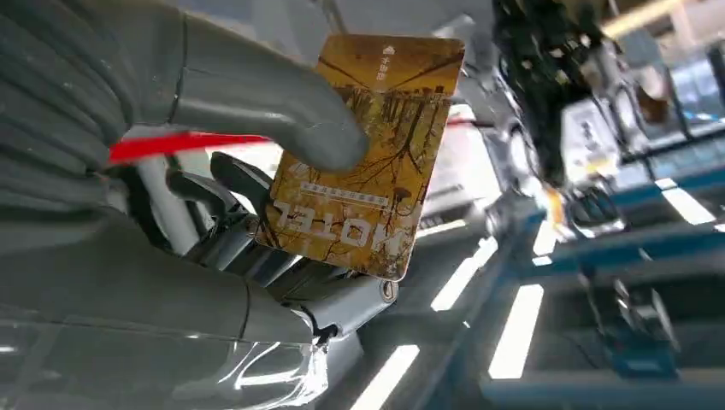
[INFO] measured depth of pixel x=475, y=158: 730 cm
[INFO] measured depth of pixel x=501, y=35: 181 cm
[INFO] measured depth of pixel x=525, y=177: 181 cm
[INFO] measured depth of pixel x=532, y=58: 176 cm
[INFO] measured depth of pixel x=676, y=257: 339 cm
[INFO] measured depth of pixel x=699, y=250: 332 cm
